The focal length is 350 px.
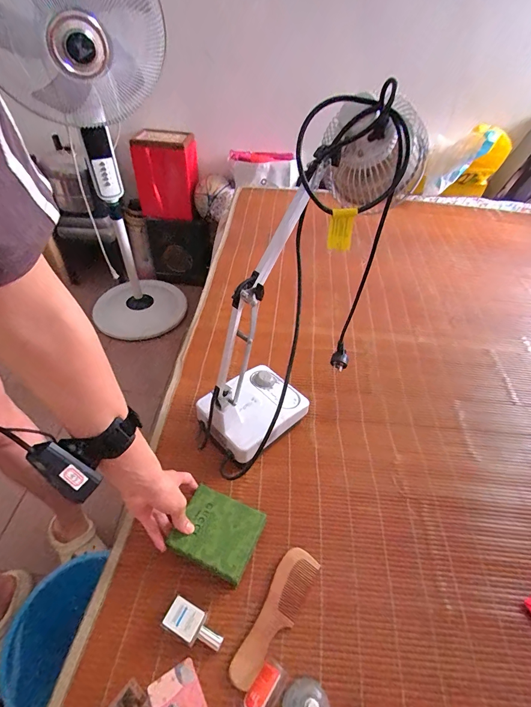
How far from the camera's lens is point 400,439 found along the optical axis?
677 mm

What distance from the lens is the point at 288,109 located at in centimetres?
131.7

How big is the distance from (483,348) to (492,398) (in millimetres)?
162

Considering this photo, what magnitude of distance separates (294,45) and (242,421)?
131.3 centimetres

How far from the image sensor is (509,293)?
97.8 centimetres

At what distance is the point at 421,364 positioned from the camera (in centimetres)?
80.9

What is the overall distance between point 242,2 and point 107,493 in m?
1.665

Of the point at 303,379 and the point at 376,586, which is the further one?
the point at 303,379

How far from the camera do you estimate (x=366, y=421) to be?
2.372 ft

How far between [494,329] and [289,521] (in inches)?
28.62

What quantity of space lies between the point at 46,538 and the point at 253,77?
1672 millimetres

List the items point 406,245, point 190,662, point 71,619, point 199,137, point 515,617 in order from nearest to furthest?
point 190,662 < point 515,617 < point 71,619 < point 406,245 < point 199,137

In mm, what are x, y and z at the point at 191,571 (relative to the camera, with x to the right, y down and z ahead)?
(-107, 317, 503)

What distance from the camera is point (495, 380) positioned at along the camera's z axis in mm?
781

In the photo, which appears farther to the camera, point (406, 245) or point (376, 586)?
point (406, 245)

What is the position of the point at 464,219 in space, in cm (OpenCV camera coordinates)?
(67.2, -45.3, 116.7)

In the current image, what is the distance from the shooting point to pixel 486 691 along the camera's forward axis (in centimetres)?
43.2

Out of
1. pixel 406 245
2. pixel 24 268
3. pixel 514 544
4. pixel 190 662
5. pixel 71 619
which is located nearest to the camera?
pixel 24 268

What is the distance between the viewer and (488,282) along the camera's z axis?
1.008 meters

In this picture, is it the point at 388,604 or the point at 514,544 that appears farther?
the point at 514,544

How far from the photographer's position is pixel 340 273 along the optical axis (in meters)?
0.970

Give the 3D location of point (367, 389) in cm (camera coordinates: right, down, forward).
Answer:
(22.7, 8.1, 77.1)

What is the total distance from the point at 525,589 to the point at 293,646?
1.165 ft
